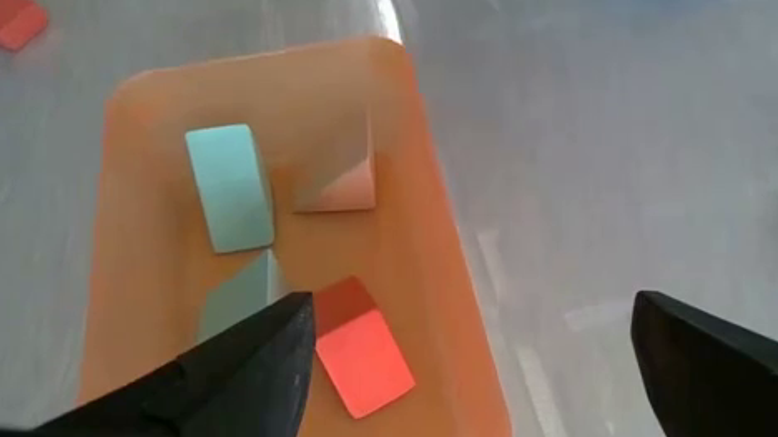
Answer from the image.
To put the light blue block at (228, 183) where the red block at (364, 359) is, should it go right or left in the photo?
Right.
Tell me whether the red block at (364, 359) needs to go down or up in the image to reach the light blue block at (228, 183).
Up.
